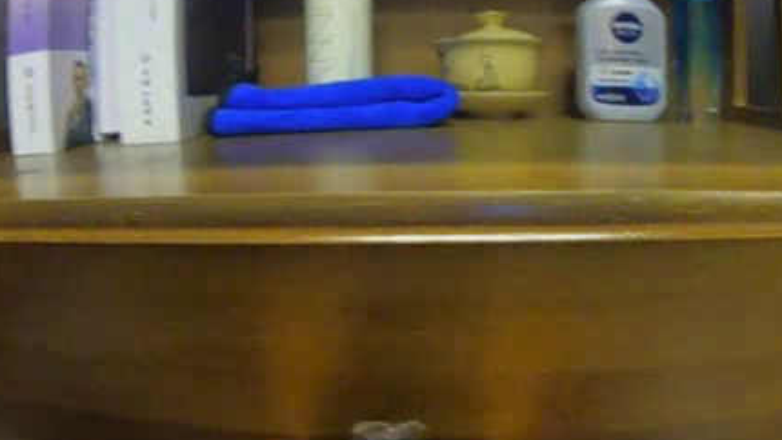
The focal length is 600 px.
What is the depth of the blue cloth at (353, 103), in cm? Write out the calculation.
Physical size ≈ 13.2 cm
Edge pixels: (212, 111), (458, 98)
Size in pixels = sqrt((458 - 212)^2 + (111 - 98)^2) = 246 px
Distance from the camera = focal length * physical size / size in pixels = 600 * 13.2 / 246 = 32.2 cm
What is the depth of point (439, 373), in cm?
13.3
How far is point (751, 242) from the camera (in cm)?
12.4
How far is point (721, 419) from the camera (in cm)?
13.6
